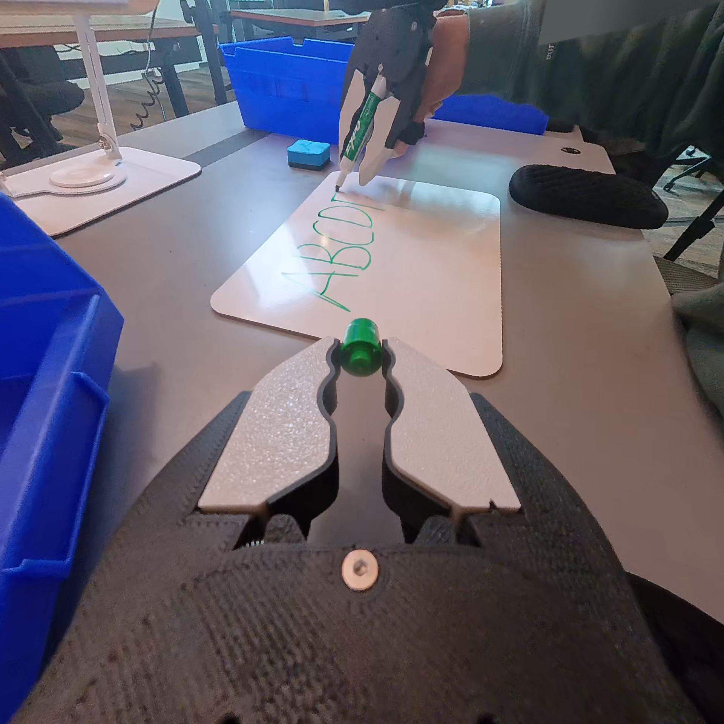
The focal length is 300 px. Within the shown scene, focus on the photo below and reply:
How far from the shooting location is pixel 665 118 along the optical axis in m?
0.310

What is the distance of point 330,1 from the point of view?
24.0 centimetres

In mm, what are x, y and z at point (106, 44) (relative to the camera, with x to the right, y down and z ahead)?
(-1204, -1493, 1429)

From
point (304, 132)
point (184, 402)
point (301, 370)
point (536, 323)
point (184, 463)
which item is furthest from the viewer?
point (304, 132)

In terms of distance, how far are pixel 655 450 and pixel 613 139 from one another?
100.9cm

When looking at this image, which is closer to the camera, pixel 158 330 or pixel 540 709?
pixel 540 709

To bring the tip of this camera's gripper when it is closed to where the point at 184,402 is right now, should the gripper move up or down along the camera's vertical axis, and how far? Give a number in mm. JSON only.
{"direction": "down", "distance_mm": 34}

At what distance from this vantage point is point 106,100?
0.357 m

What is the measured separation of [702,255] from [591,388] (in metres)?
2.448

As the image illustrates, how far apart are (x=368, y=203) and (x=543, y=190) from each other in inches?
8.62

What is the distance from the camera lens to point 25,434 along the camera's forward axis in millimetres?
116

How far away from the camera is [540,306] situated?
26.5 centimetres

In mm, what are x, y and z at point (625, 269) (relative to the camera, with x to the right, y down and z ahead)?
(268, -94, 309)

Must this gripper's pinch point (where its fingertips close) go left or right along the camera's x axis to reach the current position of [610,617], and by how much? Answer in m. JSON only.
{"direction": "right", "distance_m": 0.040}

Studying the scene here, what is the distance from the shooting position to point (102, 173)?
360mm

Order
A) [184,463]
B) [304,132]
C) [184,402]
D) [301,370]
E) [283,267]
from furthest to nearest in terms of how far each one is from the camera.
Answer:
[304,132] → [283,267] → [184,402] → [301,370] → [184,463]

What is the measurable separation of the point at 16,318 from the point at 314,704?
0.233m

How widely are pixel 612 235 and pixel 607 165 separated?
0.270 meters

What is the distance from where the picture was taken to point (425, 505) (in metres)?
0.068

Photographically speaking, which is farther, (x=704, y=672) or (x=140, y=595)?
(x=704, y=672)

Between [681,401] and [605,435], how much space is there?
72 mm

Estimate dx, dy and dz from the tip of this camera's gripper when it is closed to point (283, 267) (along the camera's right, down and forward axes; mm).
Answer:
(-72, -78, 135)

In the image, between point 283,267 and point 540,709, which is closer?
point 540,709

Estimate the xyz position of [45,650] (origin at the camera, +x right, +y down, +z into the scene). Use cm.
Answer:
(-12.0, 10.9, 11.5)

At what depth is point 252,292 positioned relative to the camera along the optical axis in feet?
0.834

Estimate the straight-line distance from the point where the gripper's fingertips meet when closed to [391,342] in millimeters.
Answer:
27

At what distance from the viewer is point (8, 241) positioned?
0.142 m
